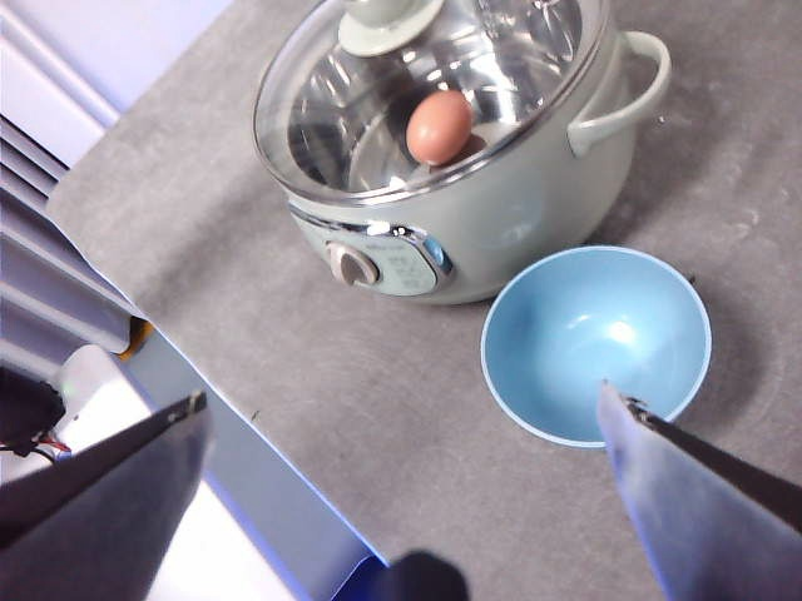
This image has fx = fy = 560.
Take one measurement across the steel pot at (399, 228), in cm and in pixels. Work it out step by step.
Actual size: about 24.8 cm
Opposite edges: (260, 151), (632, 151)
Size in pixels = 632 - 260 = 372 px
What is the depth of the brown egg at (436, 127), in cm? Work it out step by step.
Actual size: about 4.5 cm
Opposite edges: (407, 127), (470, 127)
Size in pixels = 470 - 407 = 63 px
Distance from the camera = focal length * actual size / size in pixels = 560 * 4.5 / 63 = 40.0 cm
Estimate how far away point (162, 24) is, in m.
1.310
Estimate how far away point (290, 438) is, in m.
0.424
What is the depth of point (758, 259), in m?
0.353
